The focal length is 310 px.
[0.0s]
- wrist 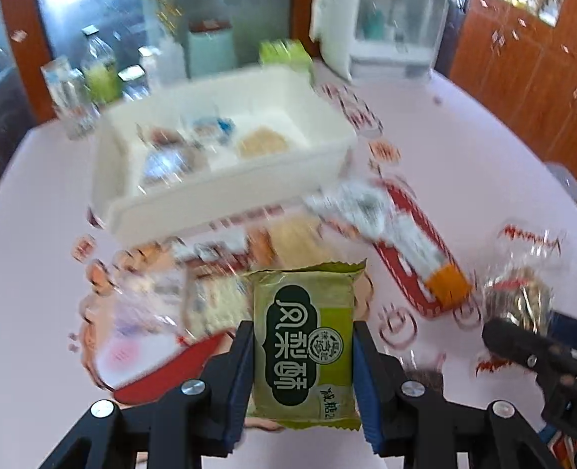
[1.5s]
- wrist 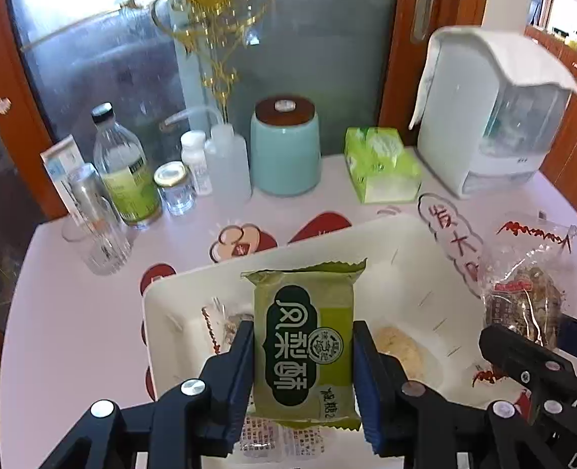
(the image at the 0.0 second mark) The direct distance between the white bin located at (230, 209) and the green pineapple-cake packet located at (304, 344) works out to 11.5 in.
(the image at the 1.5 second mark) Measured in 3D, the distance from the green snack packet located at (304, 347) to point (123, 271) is 15.4 in.
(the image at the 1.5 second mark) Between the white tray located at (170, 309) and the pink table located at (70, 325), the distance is 7.3 in.
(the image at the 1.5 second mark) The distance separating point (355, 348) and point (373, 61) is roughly 21.1 in.
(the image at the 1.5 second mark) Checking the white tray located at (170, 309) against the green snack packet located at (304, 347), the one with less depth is the green snack packet.
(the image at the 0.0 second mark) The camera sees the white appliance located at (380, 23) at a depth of 21.4 in.
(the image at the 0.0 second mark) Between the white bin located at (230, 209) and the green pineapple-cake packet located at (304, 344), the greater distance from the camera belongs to the white bin.
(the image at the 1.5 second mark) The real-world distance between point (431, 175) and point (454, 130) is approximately 4.8 in.
